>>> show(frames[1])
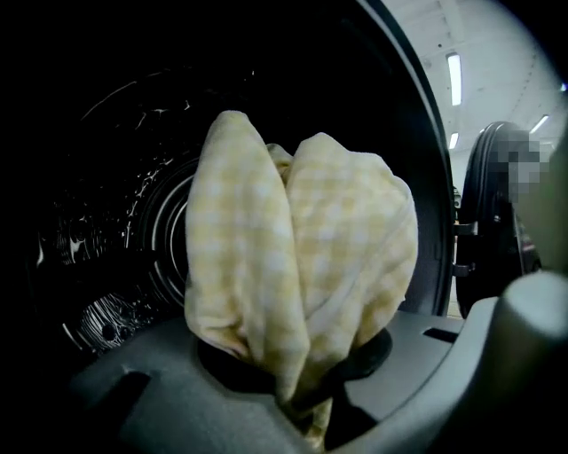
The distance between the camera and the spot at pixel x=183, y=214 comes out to 33.5 centimetres.
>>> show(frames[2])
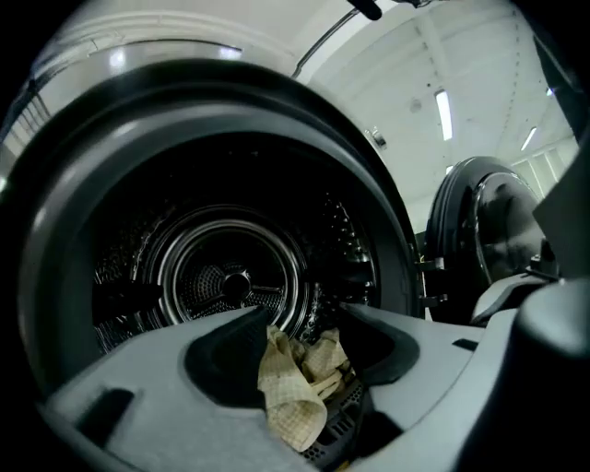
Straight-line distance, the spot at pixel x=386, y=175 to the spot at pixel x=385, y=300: 24.4 centimetres.
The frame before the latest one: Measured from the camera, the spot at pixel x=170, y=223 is 31.0 centimetres away.
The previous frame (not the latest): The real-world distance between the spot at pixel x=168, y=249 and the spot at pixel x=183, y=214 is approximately 11.1 centimetres.
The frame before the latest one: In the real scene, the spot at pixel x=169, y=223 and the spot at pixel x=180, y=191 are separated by 9.8 centimetres, point to point.
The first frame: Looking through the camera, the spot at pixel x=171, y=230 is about 31.4 centimetres away.
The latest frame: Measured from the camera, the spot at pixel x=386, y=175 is 18.9 centimetres away.
